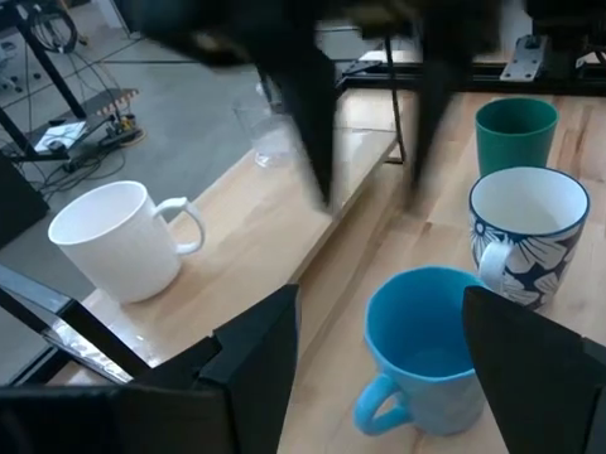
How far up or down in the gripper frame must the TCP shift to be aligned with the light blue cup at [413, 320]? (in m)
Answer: The up/down offset of the light blue cup at [413, 320] from the tool axis, in the gripper frame, is 0.117 metres down.
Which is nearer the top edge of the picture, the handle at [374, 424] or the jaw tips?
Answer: The jaw tips are nearer the top of the picture than the handle at [374, 424].
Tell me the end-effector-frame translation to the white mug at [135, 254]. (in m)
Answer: The TCP reaches the white mug at [135, 254] after a tool-frame translation of 0.194 metres left, 0.085 metres down and 0.229 metres forward.
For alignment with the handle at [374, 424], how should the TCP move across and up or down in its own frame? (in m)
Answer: To center the handle at [374, 424] on the tool axis, the gripper moves 0.008 metres right and 0.146 metres down.
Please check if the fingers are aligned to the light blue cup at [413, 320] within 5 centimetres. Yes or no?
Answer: no
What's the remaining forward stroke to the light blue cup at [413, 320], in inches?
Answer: The approach depth from the fingertips to the light blue cup at [413, 320] is about 6.9 inches.
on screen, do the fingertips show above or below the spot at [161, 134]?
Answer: The fingertips appear below the spot at [161, 134] in the frame.
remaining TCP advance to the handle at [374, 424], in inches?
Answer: Counting only the direction the gripper points, the handle at [374, 424] is ahead of the jaw tips by 4.0 inches.
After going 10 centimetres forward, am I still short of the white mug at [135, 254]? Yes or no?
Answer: yes
